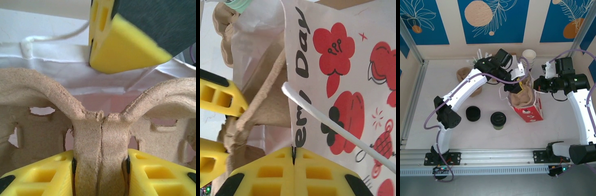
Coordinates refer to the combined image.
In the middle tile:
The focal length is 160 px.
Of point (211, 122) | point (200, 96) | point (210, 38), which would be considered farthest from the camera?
point (210, 38)

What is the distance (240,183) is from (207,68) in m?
0.711

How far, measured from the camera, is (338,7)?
376 millimetres

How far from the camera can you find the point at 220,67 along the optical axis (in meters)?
0.604

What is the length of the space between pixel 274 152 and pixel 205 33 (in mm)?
774

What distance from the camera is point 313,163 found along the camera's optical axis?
7.2cm

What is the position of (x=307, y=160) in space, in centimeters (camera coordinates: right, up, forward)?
(0.4, -2.9, 7.3)

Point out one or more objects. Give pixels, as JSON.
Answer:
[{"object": "carrier", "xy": [264, 106]}, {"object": "red-printed bag wall", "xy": [358, 81]}]

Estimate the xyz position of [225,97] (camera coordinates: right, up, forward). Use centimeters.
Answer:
(-5.5, 0.0, 12.0)

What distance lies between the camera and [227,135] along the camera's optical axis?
115mm

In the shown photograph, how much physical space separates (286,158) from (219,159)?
2.55 inches

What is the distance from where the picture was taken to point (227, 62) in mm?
439

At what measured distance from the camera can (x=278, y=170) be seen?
70 millimetres

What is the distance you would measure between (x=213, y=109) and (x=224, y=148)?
0.030 meters

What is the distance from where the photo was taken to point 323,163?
2.84 inches

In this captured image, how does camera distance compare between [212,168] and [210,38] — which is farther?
[210,38]

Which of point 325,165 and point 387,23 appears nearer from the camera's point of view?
point 325,165

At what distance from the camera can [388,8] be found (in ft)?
1.095
